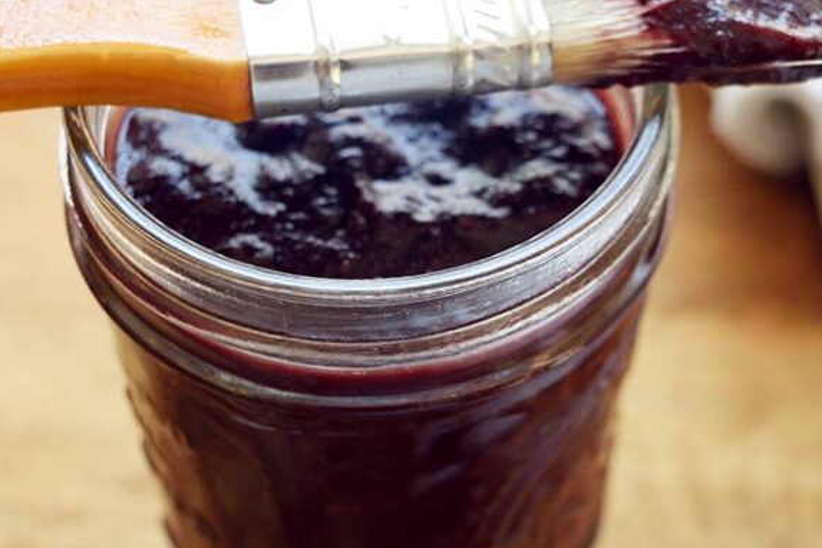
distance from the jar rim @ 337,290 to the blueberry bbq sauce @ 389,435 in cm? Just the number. 2.7
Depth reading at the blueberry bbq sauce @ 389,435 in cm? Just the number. 29.3
